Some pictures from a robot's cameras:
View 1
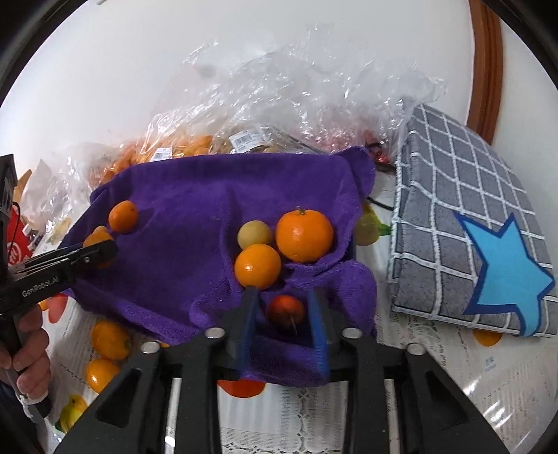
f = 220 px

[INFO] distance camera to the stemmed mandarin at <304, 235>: 145mm
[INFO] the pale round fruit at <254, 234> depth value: 163mm
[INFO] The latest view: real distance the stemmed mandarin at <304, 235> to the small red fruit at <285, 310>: 52mm
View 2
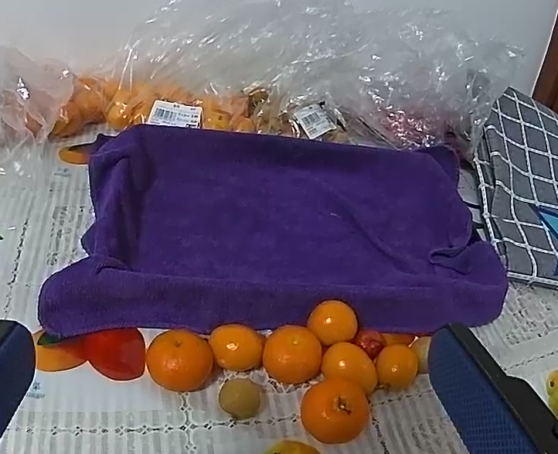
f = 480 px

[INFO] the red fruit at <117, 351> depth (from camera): 300mm
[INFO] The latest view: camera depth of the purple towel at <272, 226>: 426mm
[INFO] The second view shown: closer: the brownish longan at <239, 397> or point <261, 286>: the brownish longan at <239, 397>
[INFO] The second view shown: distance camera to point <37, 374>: 268mm
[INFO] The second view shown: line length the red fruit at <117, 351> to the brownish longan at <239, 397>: 89mm
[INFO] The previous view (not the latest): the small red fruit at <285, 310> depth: 118mm
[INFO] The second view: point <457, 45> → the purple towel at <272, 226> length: 292mm
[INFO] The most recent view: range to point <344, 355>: 305mm
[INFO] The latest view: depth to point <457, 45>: 478mm
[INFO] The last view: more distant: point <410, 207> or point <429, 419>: point <410, 207>
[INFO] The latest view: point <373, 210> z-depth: 474mm
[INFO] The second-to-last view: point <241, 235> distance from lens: 167mm
